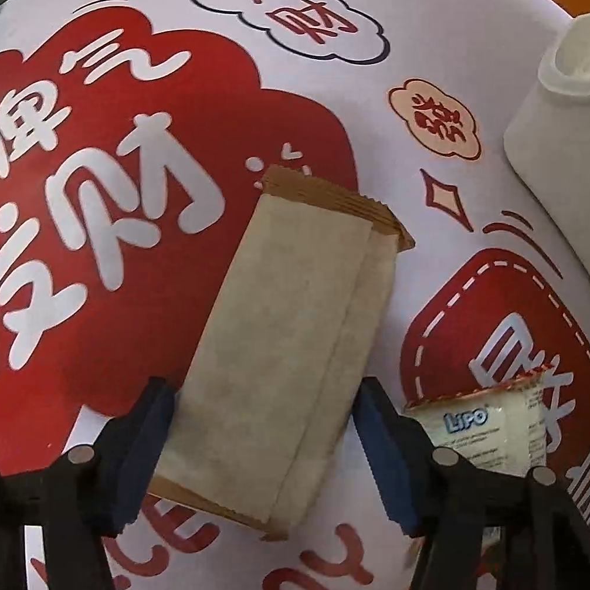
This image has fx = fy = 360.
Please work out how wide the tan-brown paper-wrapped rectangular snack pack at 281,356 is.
5.2 cm.
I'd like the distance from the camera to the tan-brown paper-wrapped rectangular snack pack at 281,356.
10.8 cm.
